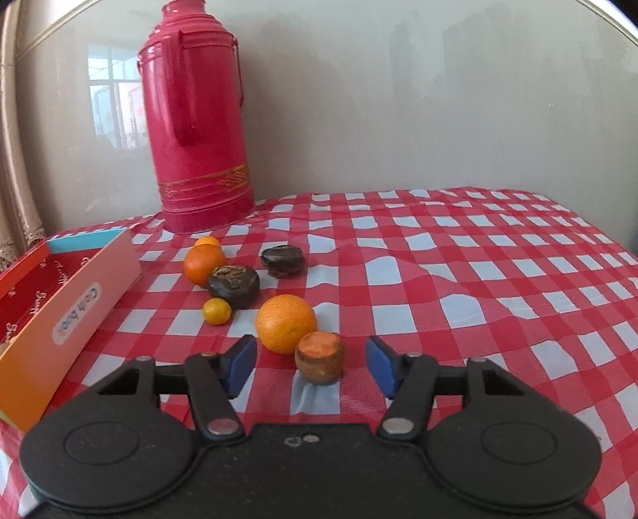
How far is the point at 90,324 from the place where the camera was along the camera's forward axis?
207 mm

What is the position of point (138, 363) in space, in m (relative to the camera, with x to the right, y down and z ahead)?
(-0.055, 0.029, 0.080)

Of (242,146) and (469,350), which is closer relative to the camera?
(469,350)

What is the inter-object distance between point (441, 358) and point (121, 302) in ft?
0.952

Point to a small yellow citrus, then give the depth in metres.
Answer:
(217, 311), 0.215 metres

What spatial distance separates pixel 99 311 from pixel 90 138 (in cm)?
48.2

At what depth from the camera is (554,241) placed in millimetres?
290

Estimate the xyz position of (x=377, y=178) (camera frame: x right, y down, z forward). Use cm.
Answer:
(11.6, -16.6, 50.1)

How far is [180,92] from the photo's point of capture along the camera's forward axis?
0.965 feet

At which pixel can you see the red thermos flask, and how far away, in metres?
(195, 112), 0.317 metres

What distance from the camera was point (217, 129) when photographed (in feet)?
1.137

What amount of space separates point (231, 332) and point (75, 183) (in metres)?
0.618

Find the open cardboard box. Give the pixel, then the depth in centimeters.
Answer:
(76,296), 19.1 centimeters

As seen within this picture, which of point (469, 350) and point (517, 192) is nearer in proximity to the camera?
point (469, 350)

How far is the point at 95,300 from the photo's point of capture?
21.8cm

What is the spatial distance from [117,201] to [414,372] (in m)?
0.657

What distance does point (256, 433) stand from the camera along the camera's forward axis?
55 millimetres

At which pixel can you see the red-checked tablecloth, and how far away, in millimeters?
(479, 280), 241 millimeters

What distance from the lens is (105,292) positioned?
0.765 ft

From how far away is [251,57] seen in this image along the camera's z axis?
1.305ft

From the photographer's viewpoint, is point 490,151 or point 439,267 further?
point 490,151

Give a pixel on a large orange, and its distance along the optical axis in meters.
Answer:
(286, 323), 0.175 meters
